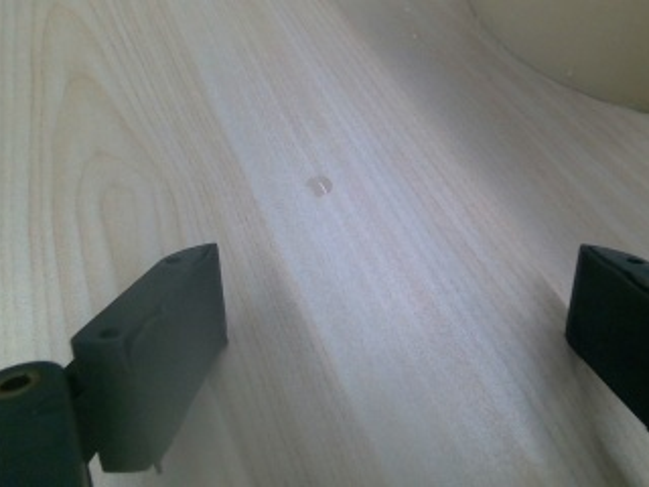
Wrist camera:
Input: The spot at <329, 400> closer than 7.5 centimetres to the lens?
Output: no
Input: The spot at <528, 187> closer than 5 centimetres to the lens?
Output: no
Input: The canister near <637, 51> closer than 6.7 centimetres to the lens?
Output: no
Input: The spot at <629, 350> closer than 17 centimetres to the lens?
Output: yes
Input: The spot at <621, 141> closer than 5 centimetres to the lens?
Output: no
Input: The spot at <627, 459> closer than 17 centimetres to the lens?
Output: yes
